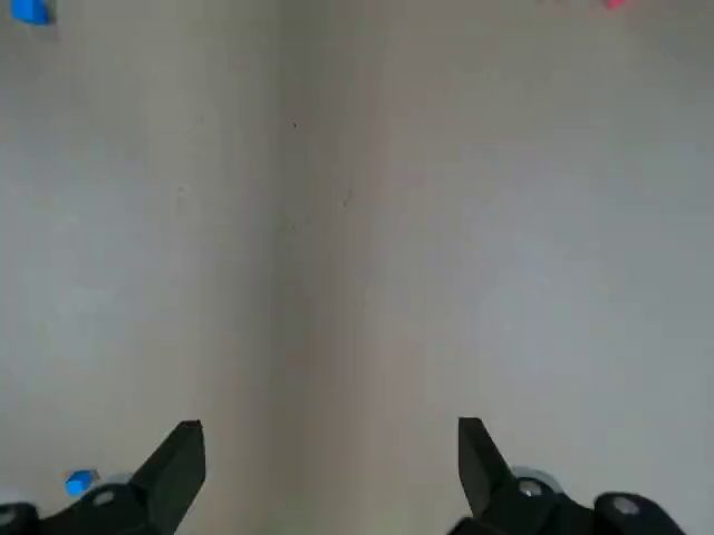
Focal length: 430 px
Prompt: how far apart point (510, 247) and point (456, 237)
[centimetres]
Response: The actual distance between point (510, 247) and point (456, 237) is close to 6.5cm.

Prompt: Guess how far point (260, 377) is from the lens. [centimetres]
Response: The z-distance from the camera to point (260, 377) is 54.2cm.

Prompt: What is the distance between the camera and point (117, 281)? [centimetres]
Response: Point (117, 281) is at a depth of 51.3cm.

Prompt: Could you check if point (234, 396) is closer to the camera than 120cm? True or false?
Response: true

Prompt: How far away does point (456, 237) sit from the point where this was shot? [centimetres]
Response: The camera is separated from point (456, 237) by 49.7cm.

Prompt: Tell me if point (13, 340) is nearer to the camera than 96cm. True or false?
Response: true

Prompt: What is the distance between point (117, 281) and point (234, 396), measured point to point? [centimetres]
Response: The Euclidean distance from point (117, 281) to point (234, 396) measures 20.0cm.

